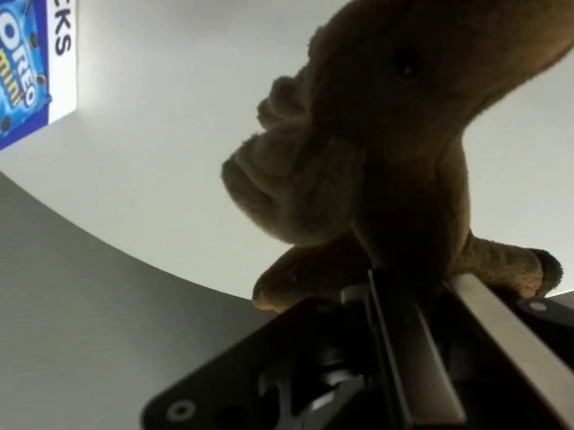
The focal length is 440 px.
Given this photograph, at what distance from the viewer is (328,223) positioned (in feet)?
0.431

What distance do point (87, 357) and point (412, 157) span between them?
0.671m

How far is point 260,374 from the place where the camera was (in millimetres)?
92

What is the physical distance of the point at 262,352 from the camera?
99 mm

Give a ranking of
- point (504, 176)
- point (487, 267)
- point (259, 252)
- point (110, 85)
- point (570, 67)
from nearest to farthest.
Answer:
point (487, 267) → point (570, 67) → point (504, 176) → point (110, 85) → point (259, 252)

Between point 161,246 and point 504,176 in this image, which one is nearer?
point 504,176

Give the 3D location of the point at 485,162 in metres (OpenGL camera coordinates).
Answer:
(0.158, 0.042, -0.339)

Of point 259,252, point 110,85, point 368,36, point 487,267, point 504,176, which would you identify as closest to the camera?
point 368,36

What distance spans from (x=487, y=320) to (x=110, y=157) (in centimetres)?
38.3

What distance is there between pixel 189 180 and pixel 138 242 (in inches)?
3.94

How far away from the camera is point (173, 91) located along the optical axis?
1.212 feet

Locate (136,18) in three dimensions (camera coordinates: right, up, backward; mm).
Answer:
(-114, 150, -346)

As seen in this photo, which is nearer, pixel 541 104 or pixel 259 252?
pixel 541 104

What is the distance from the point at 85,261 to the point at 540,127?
24.46 inches

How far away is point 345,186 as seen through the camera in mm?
127

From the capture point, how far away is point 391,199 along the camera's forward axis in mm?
130

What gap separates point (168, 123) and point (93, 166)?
9.4cm

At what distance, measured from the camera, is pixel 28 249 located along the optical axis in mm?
642

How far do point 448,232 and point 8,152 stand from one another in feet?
1.430

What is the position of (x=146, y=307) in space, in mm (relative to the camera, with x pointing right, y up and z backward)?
(-220, -147, -712)

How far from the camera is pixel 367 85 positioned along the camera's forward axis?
11.5 centimetres

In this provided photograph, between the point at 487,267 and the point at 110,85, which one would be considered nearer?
the point at 487,267

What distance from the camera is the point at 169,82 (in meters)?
0.366
